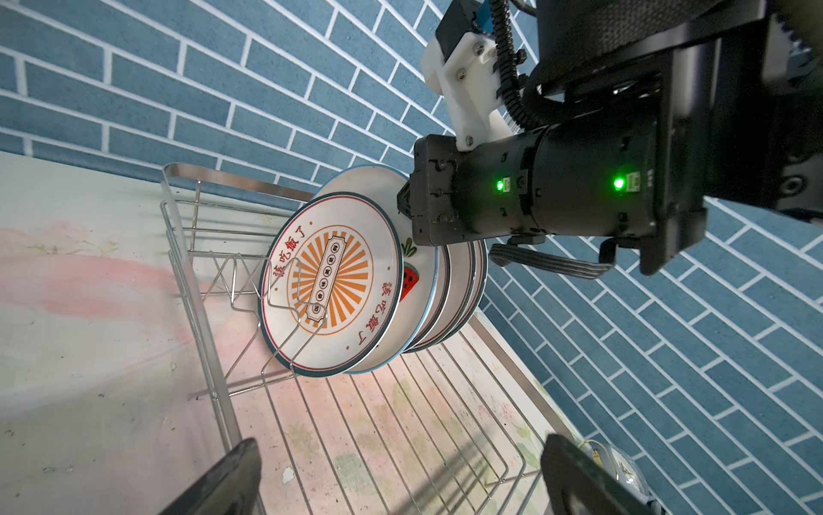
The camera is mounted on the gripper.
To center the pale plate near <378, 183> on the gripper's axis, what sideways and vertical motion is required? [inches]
It's 0.7 inches left and 1.5 inches up.
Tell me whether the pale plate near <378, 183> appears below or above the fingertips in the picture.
In the picture, the pale plate near <378, 183> is above the fingertips.
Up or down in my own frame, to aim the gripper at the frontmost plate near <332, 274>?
You'd move down.
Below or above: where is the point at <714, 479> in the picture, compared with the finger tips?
In the picture, the point at <714, 479> is below the finger tips.
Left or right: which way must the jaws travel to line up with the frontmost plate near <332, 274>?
The frontmost plate near <332, 274>? left.
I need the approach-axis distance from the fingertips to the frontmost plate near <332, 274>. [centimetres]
About 22.0 centimetres, forward only.
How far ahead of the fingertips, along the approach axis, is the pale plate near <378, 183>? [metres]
0.243 metres from the fingertips.
